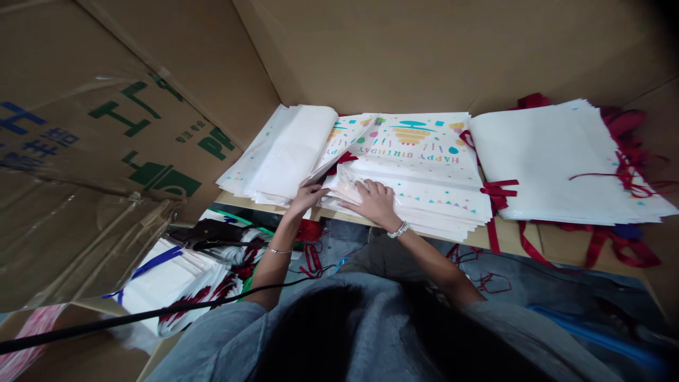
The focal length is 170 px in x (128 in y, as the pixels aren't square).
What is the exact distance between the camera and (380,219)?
38.1 centimetres

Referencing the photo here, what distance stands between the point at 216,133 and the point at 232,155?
0.335ft

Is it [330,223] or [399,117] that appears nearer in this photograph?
[399,117]

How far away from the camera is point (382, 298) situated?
0.265 m

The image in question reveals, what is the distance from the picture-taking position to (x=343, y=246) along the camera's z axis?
3.660 feet

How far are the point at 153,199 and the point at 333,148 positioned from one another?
52.3 centimetres

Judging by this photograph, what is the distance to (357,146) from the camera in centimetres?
59.3

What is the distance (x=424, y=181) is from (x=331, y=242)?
0.911m

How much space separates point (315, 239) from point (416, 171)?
843 millimetres

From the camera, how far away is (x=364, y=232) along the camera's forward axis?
1173 millimetres

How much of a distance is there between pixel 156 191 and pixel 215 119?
0.291 meters

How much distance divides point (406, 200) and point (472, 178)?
21.3cm

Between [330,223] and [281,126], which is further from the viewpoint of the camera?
[330,223]

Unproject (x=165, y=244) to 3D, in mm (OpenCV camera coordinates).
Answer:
(-676, 275, 652)

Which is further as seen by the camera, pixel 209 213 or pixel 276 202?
pixel 209 213

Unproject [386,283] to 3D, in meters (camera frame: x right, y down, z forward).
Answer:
(0.129, 0.317, 0.436)

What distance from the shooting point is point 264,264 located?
14.42 inches

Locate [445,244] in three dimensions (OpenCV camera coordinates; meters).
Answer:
(0.677, 0.441, 1.047)

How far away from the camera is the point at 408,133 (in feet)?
1.965

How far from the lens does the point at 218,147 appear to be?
0.504 meters

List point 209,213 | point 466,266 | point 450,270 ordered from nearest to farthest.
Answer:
point 450,270, point 209,213, point 466,266

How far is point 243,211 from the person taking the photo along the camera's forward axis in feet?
4.245

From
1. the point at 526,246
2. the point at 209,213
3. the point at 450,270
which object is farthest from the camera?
the point at 209,213
